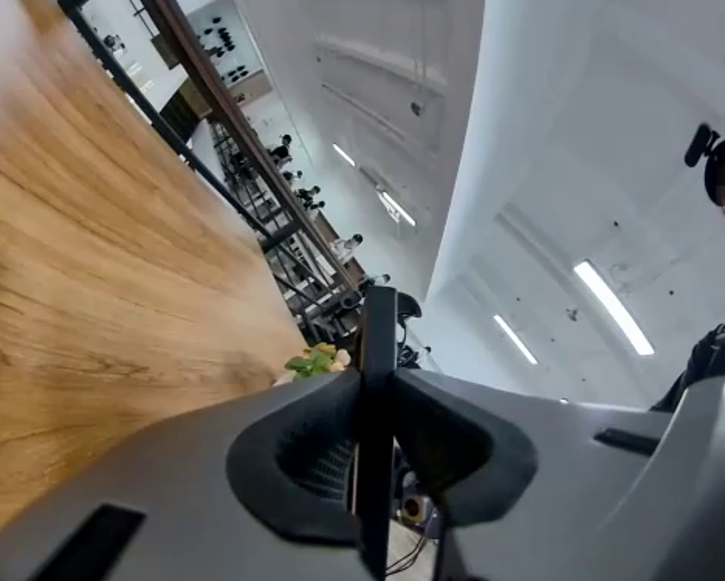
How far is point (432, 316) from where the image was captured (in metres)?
5.385

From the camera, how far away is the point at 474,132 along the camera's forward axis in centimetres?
126.7

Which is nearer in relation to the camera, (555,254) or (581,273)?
(581,273)

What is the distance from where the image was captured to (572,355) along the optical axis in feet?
10.924

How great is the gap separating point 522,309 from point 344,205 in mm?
4709

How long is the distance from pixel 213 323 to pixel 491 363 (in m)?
5.736

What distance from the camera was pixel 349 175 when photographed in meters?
5.644

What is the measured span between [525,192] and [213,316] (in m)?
3.441

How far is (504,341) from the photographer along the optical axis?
4.975 metres

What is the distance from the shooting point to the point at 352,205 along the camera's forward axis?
570.0 centimetres

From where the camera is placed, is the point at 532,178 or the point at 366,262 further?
the point at 366,262

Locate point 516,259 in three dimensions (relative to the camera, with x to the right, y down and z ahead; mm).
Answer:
(2532, -456, 3391)

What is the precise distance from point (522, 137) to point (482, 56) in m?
1.325

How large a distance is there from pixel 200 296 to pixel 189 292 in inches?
1.02

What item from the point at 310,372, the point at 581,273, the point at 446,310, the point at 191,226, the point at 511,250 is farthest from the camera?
the point at 446,310

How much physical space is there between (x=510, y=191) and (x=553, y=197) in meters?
0.594

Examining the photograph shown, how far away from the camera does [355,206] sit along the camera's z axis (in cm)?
570.6

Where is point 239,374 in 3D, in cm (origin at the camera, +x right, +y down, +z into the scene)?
(-19.7, 13.8, 35.1)

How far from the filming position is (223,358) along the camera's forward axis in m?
0.337

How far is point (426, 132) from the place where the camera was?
10.171 feet

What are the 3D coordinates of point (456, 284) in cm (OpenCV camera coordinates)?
(230.2, -12.1, 551.7)

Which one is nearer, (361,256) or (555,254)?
(555,254)

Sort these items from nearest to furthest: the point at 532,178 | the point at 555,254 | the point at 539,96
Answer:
the point at 539,96 < the point at 532,178 < the point at 555,254
